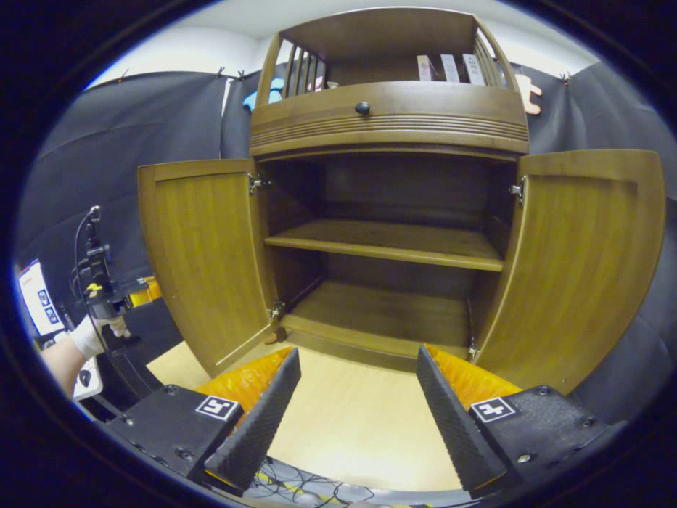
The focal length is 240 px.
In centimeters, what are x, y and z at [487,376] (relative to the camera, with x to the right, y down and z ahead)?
(7.2, 6.9, 8.2)

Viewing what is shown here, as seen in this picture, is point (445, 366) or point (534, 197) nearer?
point (445, 366)

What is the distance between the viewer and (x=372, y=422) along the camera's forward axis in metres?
0.287

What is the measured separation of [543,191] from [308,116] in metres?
0.364

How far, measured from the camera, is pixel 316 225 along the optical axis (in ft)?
1.887

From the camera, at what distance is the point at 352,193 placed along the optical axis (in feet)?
2.093

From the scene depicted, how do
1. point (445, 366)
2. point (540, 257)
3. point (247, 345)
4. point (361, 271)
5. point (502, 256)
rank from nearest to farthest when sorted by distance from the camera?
point (445, 366) → point (540, 257) → point (502, 256) → point (247, 345) → point (361, 271)

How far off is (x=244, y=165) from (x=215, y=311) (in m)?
0.317

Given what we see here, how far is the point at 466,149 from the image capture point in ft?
0.805

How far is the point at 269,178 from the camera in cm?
46.5

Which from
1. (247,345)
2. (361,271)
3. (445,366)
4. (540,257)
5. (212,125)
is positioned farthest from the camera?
(212,125)

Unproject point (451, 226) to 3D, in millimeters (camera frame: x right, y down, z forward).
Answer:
(288, -83, 538)

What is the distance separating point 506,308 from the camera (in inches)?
9.41

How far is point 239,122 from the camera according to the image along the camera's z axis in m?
1.017

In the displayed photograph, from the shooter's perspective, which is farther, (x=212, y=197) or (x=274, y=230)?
(x=274, y=230)

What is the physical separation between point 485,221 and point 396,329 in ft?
1.178

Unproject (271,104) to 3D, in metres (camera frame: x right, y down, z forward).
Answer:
(-0.138, -0.329, 0.352)

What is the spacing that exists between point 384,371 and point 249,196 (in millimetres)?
479

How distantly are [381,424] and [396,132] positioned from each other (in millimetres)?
513

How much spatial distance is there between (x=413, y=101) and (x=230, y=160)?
32.6 cm

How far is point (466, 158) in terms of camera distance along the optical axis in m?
0.301

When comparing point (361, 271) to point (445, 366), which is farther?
point (361, 271)

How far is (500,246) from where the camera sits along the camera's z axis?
30.7 centimetres
